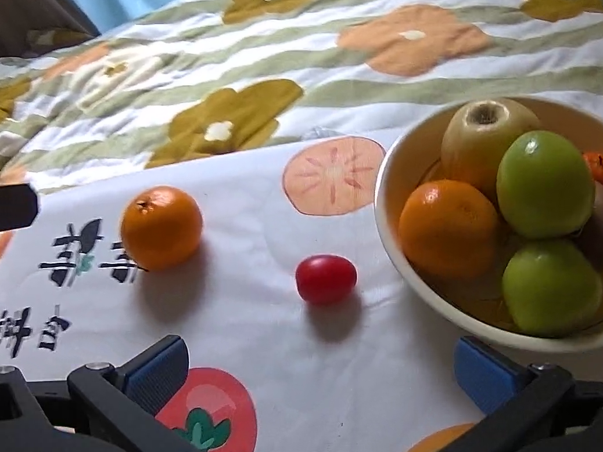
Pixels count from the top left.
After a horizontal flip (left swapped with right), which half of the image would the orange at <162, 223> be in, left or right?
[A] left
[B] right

[B]

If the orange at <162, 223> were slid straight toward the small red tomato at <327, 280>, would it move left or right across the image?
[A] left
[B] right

[B]

